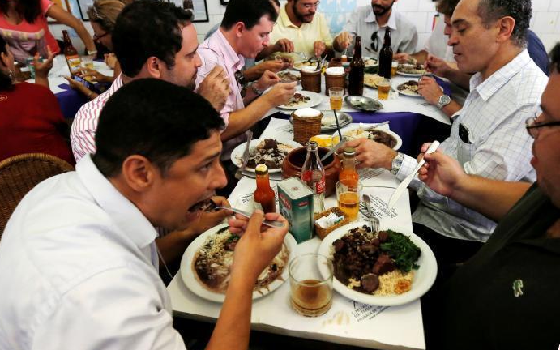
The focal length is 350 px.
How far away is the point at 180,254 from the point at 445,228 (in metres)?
1.46

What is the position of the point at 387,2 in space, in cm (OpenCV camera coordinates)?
(131, -208, 415)

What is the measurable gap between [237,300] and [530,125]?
3.52 feet

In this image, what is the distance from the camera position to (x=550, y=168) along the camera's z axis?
0.95 metres

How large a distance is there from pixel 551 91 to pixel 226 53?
8.38 ft

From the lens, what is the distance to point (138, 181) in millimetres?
1048

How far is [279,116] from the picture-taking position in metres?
2.83

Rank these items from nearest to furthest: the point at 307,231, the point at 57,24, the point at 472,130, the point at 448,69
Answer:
the point at 307,231, the point at 472,130, the point at 448,69, the point at 57,24

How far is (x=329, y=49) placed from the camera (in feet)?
14.6

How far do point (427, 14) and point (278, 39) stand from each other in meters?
2.11

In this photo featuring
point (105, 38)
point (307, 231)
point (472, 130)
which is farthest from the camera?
point (105, 38)

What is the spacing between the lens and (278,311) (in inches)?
47.3

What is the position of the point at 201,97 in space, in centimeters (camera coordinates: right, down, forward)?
(-25, -25, 115)

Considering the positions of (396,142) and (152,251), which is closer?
(152,251)

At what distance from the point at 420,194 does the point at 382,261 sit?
0.90 meters

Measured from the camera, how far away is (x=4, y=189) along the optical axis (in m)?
2.16

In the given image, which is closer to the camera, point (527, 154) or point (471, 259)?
point (471, 259)

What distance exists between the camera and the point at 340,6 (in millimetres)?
5013

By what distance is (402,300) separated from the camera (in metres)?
1.14

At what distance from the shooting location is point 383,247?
135cm

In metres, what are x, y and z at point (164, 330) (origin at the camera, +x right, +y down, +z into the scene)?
(-0.28, 0.39, 0.88)

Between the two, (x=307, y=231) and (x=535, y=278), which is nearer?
(x=535, y=278)

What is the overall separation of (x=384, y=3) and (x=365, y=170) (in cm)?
309
